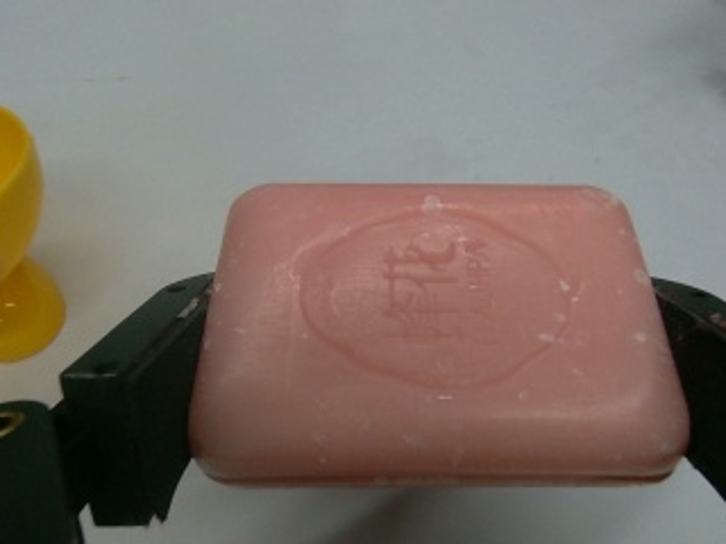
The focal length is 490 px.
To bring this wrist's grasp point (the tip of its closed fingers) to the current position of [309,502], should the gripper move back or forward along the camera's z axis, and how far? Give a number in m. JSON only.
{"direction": "forward", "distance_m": 0.018}

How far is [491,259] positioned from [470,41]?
200mm

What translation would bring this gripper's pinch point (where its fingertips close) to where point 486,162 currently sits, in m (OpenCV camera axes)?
(0.036, -0.051, 0.086)

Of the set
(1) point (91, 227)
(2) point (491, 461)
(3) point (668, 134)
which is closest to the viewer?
(2) point (491, 461)

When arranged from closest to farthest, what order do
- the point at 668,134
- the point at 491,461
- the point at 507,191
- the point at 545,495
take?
the point at 491,461 < the point at 507,191 < the point at 545,495 < the point at 668,134

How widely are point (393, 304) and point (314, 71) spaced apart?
183 mm

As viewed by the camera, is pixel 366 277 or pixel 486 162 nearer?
pixel 366 277

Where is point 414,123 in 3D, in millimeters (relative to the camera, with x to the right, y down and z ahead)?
(22, -64, 210)

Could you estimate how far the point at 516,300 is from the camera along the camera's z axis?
7.7 cm

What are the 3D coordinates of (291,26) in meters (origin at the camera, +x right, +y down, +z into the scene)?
(-0.036, -0.125, 0.249)

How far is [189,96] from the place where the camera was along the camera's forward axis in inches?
8.60

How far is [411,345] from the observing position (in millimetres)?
74

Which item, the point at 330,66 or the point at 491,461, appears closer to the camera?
the point at 491,461

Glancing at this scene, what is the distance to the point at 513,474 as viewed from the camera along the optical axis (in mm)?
69

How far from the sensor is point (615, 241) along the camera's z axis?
0.083 meters

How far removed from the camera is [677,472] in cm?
13.3

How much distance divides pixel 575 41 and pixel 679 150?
0.082m

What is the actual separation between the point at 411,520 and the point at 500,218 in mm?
87

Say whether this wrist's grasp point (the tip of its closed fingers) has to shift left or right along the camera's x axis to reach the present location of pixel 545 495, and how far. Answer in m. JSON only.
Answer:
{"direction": "right", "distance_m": 0.036}

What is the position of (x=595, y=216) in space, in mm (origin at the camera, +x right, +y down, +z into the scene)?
(41, -10, 86)

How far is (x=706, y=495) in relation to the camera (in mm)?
131

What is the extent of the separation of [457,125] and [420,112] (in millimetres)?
17

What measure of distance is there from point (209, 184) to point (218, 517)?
118 millimetres

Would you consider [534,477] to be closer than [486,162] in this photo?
Yes

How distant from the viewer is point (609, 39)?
245 mm

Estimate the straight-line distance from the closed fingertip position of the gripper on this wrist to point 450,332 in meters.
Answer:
0.038

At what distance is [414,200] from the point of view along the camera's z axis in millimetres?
87
